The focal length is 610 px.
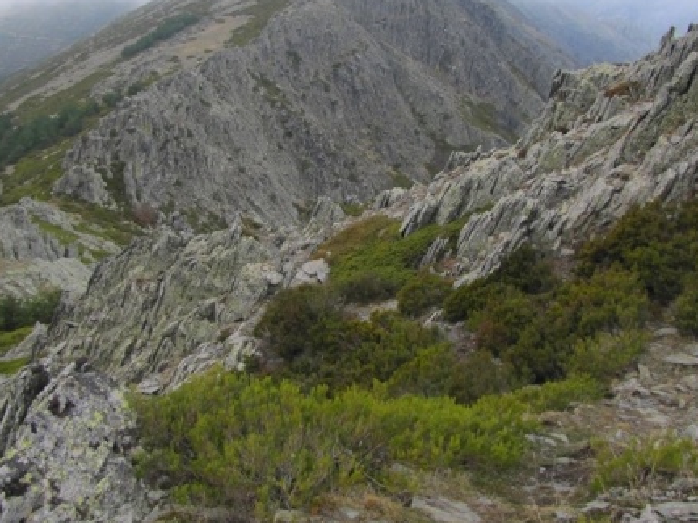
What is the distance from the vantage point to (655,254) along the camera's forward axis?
1614 cm

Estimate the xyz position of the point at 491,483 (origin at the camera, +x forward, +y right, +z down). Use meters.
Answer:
(8.56, 1.95, 3.04)

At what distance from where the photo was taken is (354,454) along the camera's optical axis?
831 centimetres

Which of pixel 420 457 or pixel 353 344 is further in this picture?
pixel 353 344

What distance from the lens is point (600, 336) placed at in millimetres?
13924

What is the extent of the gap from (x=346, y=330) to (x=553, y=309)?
610 cm

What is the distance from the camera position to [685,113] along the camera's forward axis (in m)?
27.0

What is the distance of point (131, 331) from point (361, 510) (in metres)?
32.6

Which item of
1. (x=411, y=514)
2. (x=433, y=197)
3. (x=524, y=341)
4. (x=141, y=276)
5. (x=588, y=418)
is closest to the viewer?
(x=411, y=514)

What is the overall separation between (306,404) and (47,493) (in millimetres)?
3571

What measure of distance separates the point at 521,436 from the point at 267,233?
2011 inches

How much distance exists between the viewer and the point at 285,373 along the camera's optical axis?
58.7 feet

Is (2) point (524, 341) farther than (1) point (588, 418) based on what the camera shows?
Yes

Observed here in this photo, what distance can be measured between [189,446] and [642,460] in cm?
611

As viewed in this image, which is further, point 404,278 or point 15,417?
point 404,278

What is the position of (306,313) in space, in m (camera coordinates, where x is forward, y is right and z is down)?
(19.92, -1.40, 1.70)

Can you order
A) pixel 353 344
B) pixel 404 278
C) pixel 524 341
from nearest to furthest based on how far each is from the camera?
pixel 524 341 → pixel 353 344 → pixel 404 278

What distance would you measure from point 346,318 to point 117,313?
81.3ft

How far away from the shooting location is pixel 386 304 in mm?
22326

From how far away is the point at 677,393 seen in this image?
11948 millimetres

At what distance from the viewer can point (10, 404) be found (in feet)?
35.1

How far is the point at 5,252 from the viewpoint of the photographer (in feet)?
248

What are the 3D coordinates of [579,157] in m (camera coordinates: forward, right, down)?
(32.28, 12.06, -5.48)
